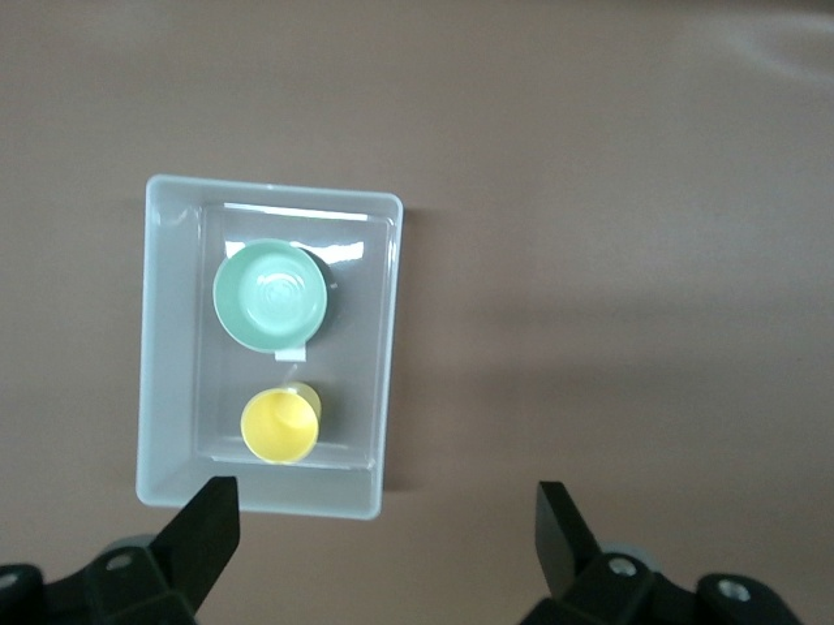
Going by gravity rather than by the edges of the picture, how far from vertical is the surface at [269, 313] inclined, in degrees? 89 deg
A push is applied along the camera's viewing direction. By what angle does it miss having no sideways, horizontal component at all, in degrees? 3 deg
